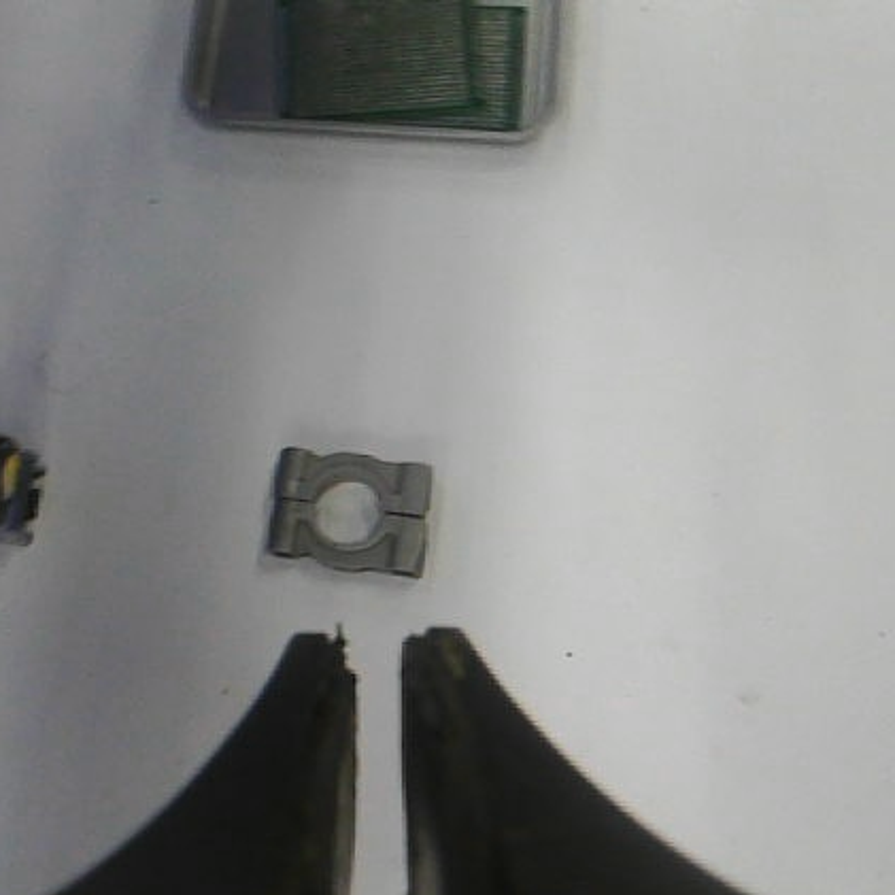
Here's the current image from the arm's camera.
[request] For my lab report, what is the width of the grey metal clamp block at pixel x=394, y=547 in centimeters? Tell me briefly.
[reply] The real-world width of the grey metal clamp block at pixel x=394, y=547 is close to 5.1cm.
